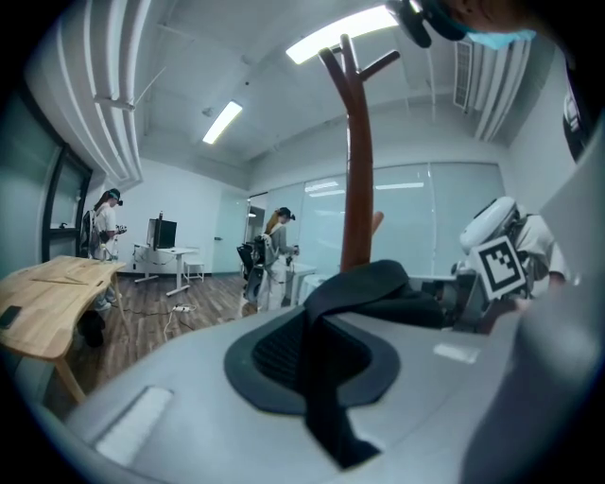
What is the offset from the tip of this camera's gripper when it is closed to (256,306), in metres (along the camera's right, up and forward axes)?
(-0.847, -1.172, 2.221)

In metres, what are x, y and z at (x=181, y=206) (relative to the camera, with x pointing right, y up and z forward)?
(-3.015, 0.779, 2.832)

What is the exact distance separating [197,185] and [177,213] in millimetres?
879

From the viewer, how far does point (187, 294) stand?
2.181 metres

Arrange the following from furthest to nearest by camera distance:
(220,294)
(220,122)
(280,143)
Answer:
(280,143)
(220,294)
(220,122)

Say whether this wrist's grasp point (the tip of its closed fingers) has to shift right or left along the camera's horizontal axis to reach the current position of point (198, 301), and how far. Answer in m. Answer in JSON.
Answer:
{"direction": "left", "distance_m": 1.869}

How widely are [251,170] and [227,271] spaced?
131.31 inches

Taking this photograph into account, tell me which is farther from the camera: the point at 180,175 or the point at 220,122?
the point at 180,175

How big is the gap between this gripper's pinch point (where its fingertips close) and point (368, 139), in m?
0.191

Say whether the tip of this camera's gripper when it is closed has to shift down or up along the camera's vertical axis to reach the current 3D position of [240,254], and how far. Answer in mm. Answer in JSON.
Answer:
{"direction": "down", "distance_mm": 291}

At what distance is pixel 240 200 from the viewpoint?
413.0 centimetres

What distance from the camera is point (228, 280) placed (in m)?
3.503

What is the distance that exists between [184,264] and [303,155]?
3963 millimetres

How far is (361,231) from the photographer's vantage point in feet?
0.455

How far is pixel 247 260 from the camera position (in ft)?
9.030

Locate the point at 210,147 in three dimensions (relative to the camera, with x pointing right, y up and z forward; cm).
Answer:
(-259.1, 251.0, 315.4)

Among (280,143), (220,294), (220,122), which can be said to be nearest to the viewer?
(220,122)

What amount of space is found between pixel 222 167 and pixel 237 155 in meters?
0.580

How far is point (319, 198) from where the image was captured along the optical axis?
2.721 meters

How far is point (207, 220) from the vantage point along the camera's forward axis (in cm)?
339.8

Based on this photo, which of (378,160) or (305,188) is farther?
(305,188)

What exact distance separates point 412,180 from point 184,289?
14.948 feet

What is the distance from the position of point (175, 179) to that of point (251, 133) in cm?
218.0

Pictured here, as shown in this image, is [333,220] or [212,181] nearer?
[333,220]

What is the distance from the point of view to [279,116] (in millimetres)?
2328

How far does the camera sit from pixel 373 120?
212.7 cm

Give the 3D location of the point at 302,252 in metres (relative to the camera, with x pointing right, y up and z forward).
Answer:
(-0.015, -0.291, 2.797)
